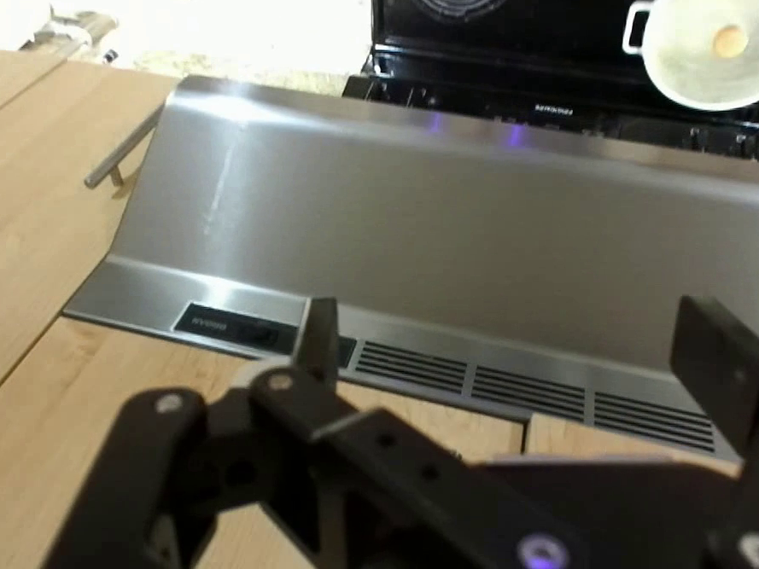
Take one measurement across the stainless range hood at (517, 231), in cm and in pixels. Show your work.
Physical span ≈ 21.3 cm
Edge pixels: (489, 412), (533, 128)
Apparent span = √((533 - 489)² + (412 - 128)²) = 287 px
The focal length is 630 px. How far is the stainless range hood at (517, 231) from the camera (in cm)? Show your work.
Depth = focal length · physical span / apparent span = 630 · 21.3 / 287 = 46.8 cm
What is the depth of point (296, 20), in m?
1.299
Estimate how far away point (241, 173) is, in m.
0.498
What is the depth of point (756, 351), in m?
0.129
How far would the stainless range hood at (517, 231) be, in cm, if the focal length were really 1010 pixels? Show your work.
Depth = focal length · physical span / apparent span = 1010 · 21.3 / 287 = 75.0 cm
